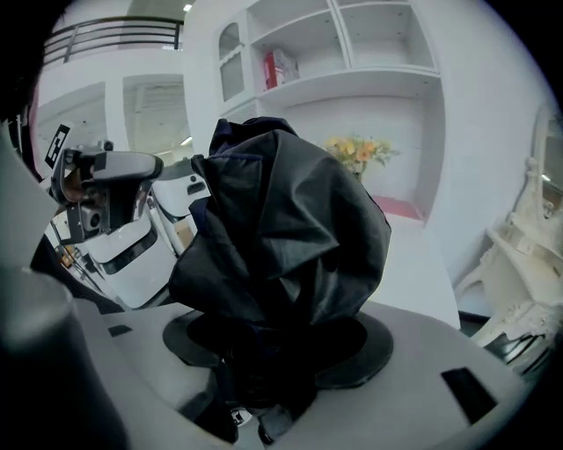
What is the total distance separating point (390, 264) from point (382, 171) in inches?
19.04

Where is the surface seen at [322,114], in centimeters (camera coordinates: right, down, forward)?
(20.9, -55.9, 54.3)

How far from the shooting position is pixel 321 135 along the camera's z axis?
0.60 m

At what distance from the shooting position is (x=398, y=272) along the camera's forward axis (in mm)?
233

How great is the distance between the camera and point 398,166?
46.2 centimetres

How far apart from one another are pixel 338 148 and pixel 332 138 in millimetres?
40

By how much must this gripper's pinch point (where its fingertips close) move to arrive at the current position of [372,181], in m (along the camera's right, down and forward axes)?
(0.458, -0.269, 0.457)

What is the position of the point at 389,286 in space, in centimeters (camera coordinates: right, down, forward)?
(22.1, 12.7, 21.3)

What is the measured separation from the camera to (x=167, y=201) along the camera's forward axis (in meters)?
0.78

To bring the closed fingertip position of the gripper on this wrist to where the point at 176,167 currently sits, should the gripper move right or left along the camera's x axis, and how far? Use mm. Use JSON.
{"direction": "left", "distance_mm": 773}

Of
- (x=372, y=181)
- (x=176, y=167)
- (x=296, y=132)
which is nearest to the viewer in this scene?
(x=372, y=181)

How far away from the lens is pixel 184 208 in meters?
0.86

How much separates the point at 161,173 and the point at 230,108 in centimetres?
69.8

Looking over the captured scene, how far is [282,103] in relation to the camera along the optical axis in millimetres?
547

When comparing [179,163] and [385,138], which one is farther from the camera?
[179,163]

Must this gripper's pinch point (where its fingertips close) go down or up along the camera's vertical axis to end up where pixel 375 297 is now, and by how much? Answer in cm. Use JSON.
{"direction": "down", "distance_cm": 8.8}

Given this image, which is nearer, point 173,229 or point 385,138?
point 385,138

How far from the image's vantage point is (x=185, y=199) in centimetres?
85.7

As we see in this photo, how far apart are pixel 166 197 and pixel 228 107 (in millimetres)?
726

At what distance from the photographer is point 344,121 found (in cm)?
50.6

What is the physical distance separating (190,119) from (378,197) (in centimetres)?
201.7

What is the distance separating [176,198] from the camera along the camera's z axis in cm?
81.4

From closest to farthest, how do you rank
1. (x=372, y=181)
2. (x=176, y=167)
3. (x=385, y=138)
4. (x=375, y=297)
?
(x=375, y=297) → (x=385, y=138) → (x=372, y=181) → (x=176, y=167)

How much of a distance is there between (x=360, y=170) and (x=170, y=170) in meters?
1.18

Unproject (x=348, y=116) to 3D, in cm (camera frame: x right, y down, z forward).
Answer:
(31.8, -51.2, 48.2)

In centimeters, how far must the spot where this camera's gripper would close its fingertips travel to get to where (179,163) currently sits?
115.2

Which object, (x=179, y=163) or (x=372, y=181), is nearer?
(x=372, y=181)
